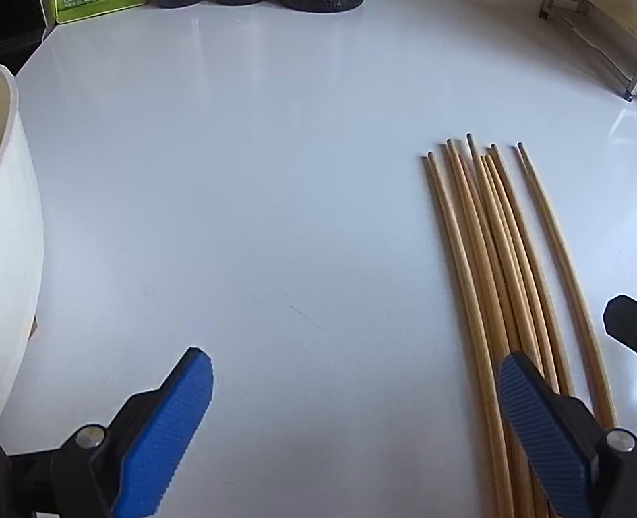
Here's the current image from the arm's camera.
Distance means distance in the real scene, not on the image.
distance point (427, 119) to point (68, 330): 26.6 centimetres
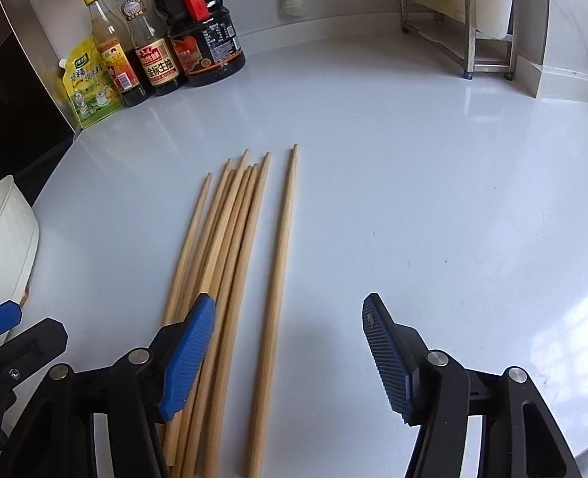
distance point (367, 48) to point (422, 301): 38.7 centimetres
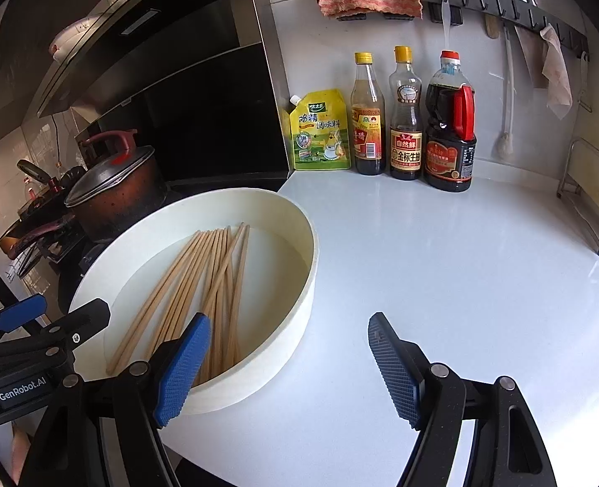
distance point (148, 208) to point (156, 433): 39.8 centimetres
